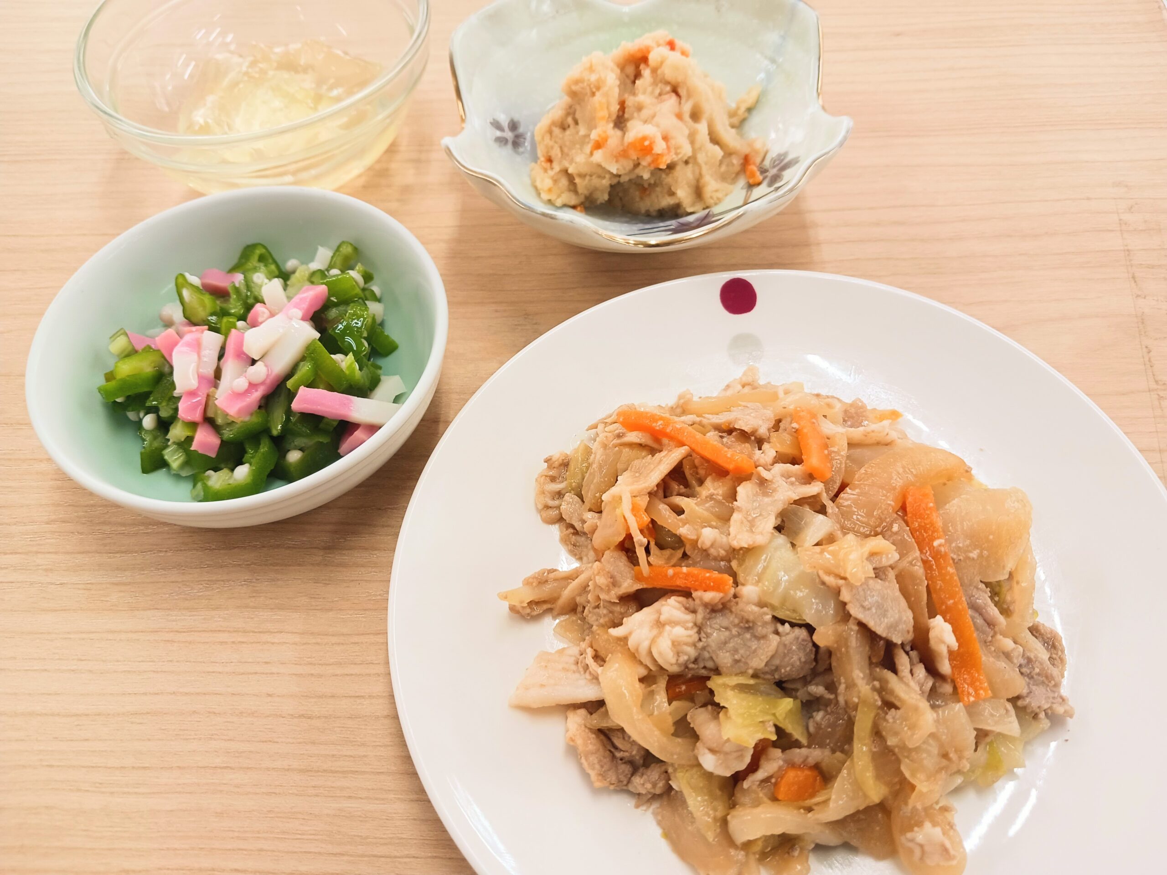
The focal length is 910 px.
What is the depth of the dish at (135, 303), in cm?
29.5
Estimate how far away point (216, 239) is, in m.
0.273
